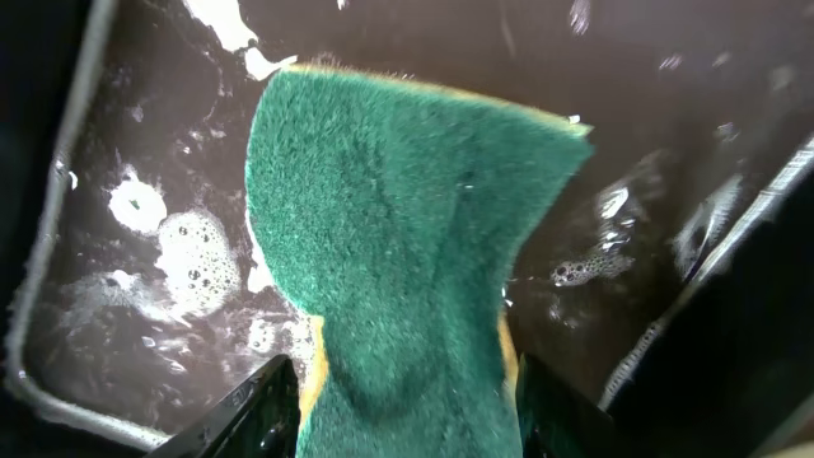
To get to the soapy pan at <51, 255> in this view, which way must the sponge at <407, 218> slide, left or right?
Left
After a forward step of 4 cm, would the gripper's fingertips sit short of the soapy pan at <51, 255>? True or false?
False
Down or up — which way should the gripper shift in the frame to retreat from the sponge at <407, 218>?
Down
